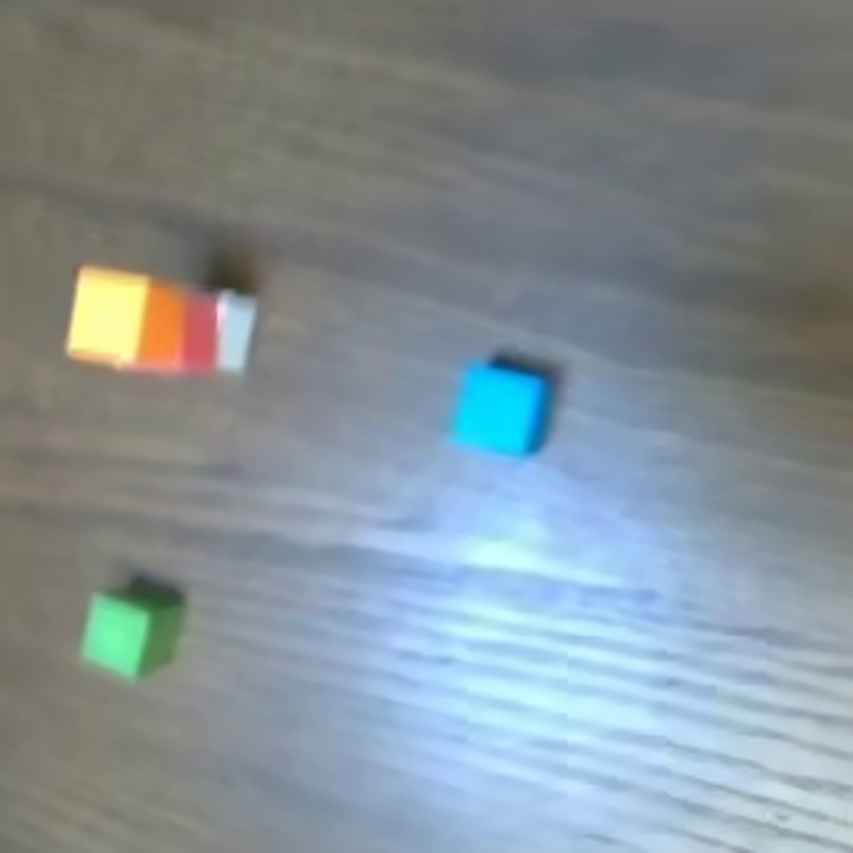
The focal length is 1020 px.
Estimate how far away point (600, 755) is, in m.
0.346
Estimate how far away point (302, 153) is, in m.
0.386
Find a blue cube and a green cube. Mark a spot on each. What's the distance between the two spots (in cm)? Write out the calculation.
Blue cube: pixel (500, 407), depth ≈ 33.2 cm
Green cube: pixel (131, 628), depth ≈ 38.0 cm
Gap in the image plane ≈ 15.5 cm
Depth gap = 38.0 − 33.2 = 4.8 cm
Total distance = √(gap in the image plane² + depth gap²) = √(15.5² + 4.8²) = 16.2 cm
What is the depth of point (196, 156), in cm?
40.1
